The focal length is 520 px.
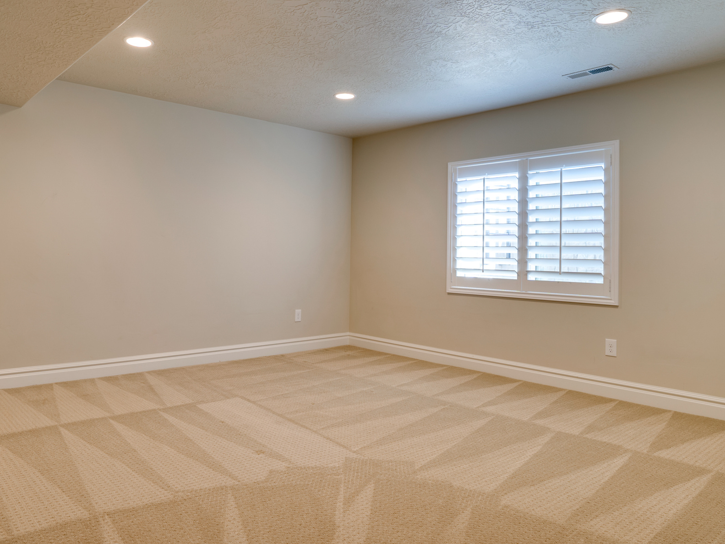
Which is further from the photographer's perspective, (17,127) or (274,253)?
(274,253)

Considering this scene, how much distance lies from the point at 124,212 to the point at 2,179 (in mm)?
867

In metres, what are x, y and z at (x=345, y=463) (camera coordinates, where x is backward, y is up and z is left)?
(-2.53, -0.94, 0.09)

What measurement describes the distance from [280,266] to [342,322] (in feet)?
3.52

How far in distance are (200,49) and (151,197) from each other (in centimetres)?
155

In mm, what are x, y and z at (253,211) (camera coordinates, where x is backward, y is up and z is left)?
(-4987, 583, 1066)

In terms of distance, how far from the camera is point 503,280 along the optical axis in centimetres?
453

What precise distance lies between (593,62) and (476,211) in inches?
61.9

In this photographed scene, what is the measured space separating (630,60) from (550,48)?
1.98ft

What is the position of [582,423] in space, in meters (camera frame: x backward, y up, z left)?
(-3.31, -0.95, -1.37)

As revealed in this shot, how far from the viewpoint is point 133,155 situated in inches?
165

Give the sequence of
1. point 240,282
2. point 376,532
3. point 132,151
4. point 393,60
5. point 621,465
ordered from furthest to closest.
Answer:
point 240,282 > point 132,151 > point 393,60 > point 621,465 > point 376,532

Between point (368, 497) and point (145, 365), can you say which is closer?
point (368, 497)

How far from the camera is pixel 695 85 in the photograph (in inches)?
140

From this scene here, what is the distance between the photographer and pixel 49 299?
379 centimetres

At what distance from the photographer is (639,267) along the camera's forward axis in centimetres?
380

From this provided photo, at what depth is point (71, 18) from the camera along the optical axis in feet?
7.13

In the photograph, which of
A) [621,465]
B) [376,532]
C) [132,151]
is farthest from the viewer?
[132,151]

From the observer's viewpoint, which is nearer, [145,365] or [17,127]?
[17,127]

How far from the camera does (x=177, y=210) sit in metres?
4.46

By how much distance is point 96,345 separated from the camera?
403 cm

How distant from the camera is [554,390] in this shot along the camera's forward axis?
412 centimetres

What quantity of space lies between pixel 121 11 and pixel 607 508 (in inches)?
114
